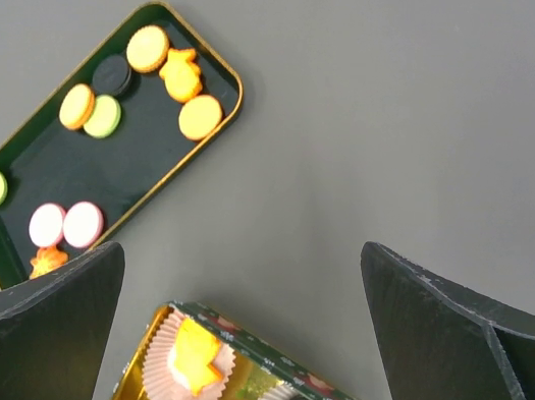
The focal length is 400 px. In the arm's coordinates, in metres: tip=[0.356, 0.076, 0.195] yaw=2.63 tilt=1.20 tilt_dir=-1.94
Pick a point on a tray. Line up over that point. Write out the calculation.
Tray: at (51, 163)
Spot straight below the gripper: (325, 287)
Offset right in the image: about -0.292 m
Offset up in the image: about 0.141 m
Image right, in the arm's axes = (cos(yaw), sin(yaw)) = (cos(2.63), sin(2.63)) = (-0.872, 0.490)
Image up, in the arm's axes = (-sin(yaw), cos(yaw)) = (-0.490, -0.872)
Move = offset right * image right + offset up * image up = -0.292 * (-0.872, 0.490) + 0.141 * (-0.490, -0.872) = (0.186, -0.266) m
Goal = tip + move = (0.356, 0.076) + (0.186, -0.266) = (0.542, -0.190) m
Length of the move = sqrt(0.186^2 + (-0.266)^2) = 0.325 m
Lined up to begin with (within 0.02 m)? 0.325 >= 0.02, so no
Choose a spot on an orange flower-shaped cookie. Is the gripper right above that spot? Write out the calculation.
Orange flower-shaped cookie: at (51, 259)
Spot straight below the gripper: (325, 287)
Offset right in the image: about -0.265 m
Offset up in the image: about 0.033 m
Image right, in the arm's axes = (cos(yaw), sin(yaw)) = (cos(2.63), sin(2.63)) = (-0.872, 0.490)
Image up, in the arm's axes = (-sin(yaw), cos(yaw)) = (-0.490, -0.872)
Move = offset right * image right + offset up * image up = -0.265 * (-0.872, 0.490) + 0.033 * (-0.490, -0.872) = (0.215, -0.159) m
Goal = tip + move = (0.356, 0.076) + (0.215, -0.159) = (0.571, -0.083) m
Length of the move = sqrt(0.215^2 + (-0.159)^2) = 0.267 m
Lined up (within 0.02 m)? 0.267 >= 0.02, so no
